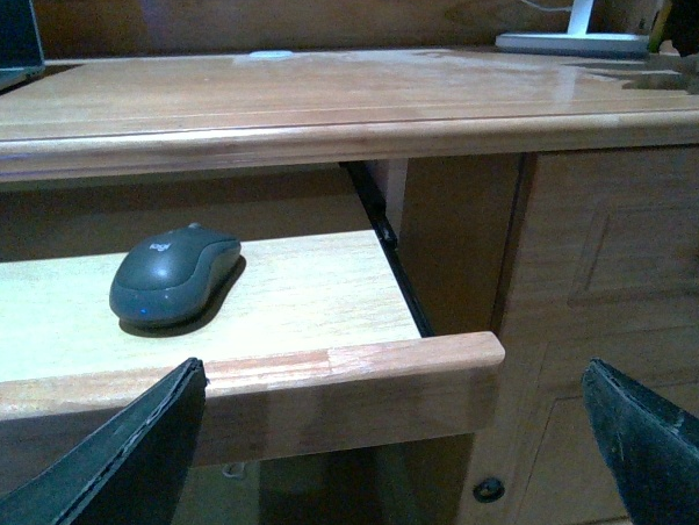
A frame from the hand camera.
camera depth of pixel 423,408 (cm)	19.8
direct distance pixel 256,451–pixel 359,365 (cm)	5.7
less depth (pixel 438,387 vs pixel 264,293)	pixel 438,387
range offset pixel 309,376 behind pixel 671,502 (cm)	10.8
